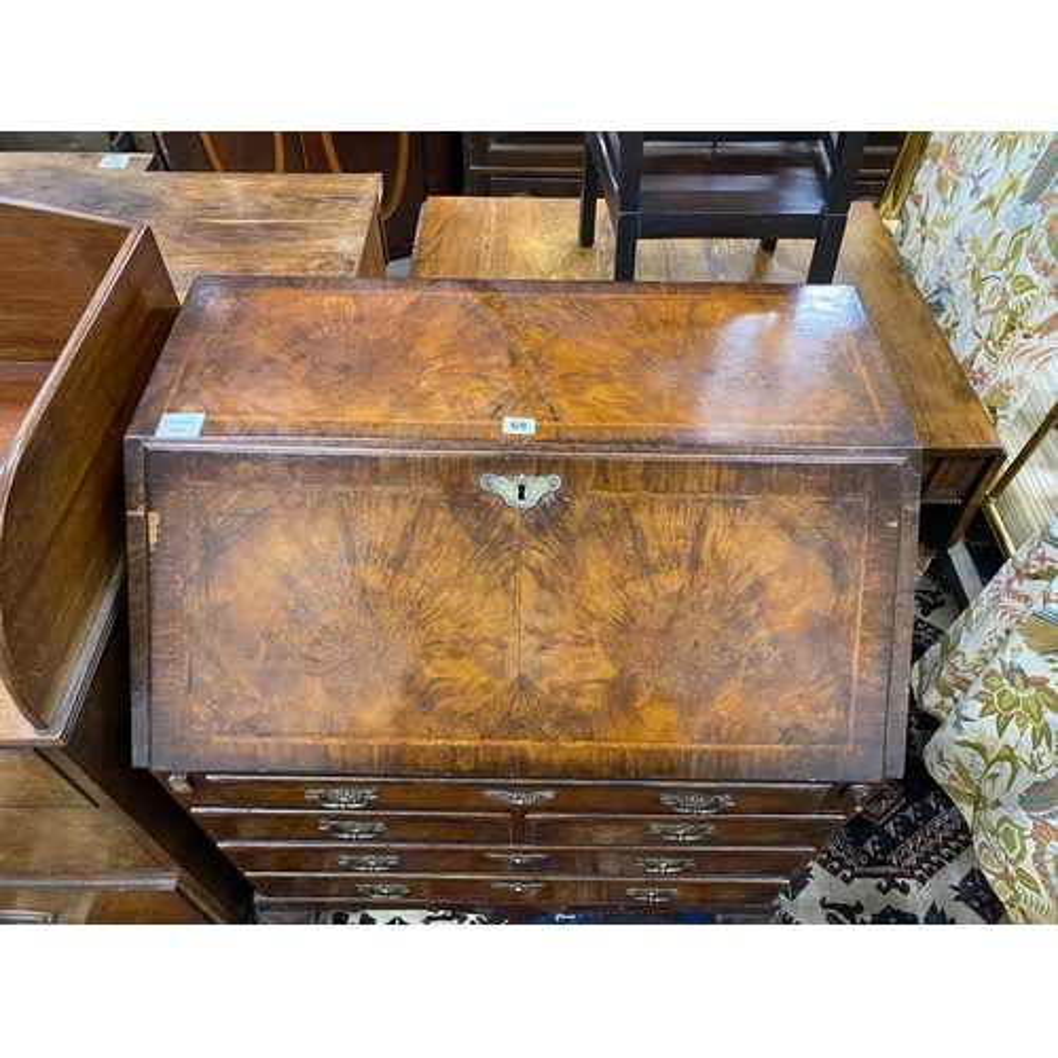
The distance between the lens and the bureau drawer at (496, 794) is 148 cm.
